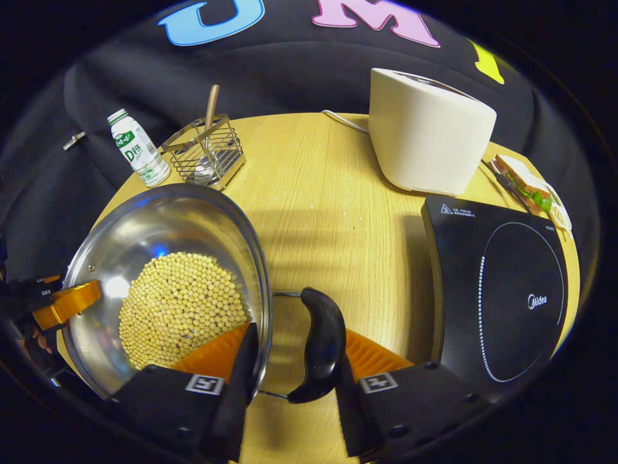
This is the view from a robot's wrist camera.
Relative to the camera, is the point at (417, 178) farther off than the point at (219, 173)?
A) No
B) Yes

A)

I want the depth gap: how far behind the point at (195, 240) is the point at (149, 147)?
A) 1.7 inches
B) 2.7 inches

B)

Find which of the point at (353, 314) and the point at (359, 222) lies farther from the camera.
A) the point at (353, 314)
B) the point at (359, 222)

B)

